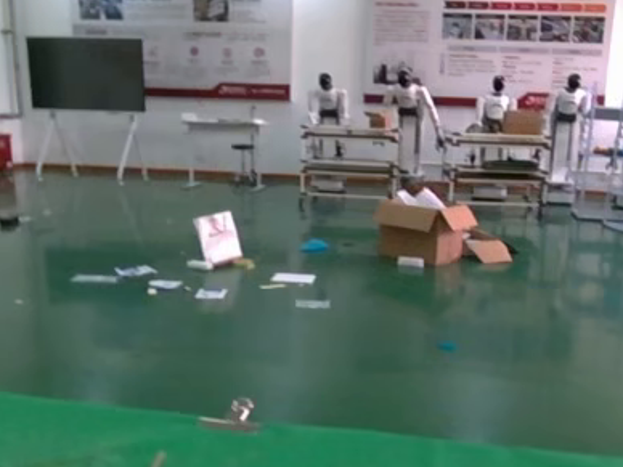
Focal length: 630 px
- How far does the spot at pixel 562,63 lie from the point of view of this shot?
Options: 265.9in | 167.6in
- 265.9in
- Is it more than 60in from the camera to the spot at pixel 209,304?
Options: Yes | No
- Yes
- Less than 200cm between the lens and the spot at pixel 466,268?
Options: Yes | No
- No
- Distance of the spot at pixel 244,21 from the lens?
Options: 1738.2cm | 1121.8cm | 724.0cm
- 724.0cm
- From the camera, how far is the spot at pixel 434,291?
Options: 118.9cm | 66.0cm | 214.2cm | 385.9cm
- 385.9cm
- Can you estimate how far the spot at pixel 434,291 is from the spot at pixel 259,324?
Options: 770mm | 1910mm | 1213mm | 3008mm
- 1213mm
